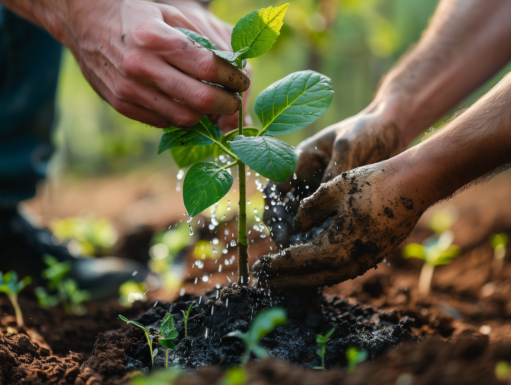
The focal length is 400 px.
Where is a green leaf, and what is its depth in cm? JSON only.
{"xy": [294, 102], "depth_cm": 35.5}
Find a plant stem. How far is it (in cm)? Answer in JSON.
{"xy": [242, 214], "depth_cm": 36.8}
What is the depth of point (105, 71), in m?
0.370
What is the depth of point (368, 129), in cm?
43.2
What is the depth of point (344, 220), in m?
0.346
